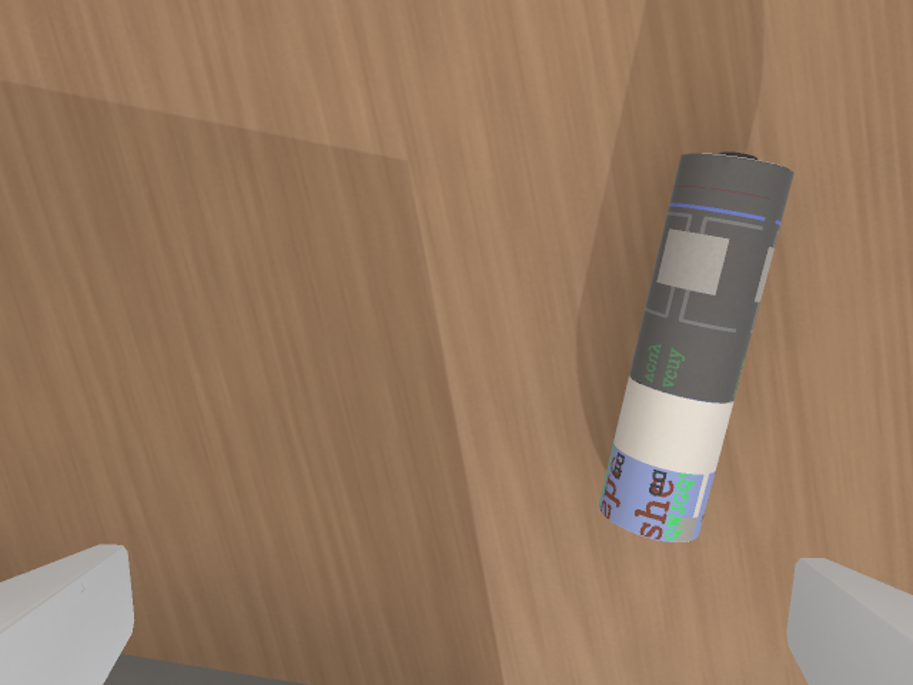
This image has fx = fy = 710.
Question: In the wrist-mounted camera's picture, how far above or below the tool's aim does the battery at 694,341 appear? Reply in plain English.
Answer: On the wrist cam picture, the battery at 694,341 is away from where the fingers aim, vertically, by 1.2 inches up.

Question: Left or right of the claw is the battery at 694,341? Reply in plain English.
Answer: Aligning the TCP with the battery at 694,341 requires a shift to the right.

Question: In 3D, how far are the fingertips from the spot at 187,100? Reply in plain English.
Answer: The separation between the fingertips and the spot at 187,100 measures 3.7 inches.

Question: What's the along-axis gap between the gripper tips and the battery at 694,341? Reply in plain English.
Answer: The approach depth from the fingertips to the battery at 694,341 is about 0.9 inches.

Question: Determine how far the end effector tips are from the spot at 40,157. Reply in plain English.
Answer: Straight-line range from the fingertips to the spot at 40,157: 4.1 inches.

